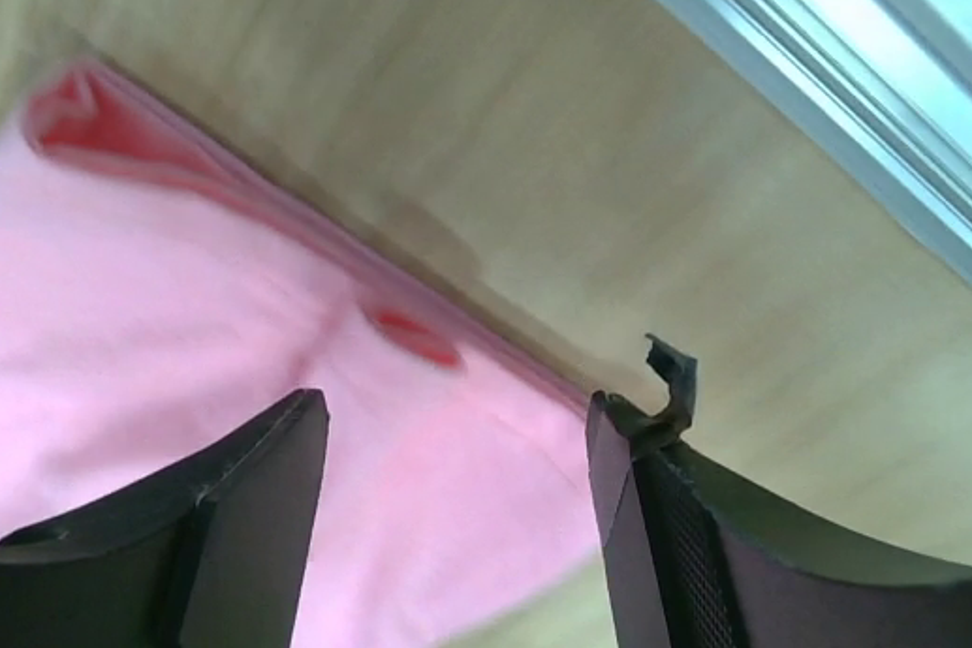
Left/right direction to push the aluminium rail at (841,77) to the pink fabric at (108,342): left.
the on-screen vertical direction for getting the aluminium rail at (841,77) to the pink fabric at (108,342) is down
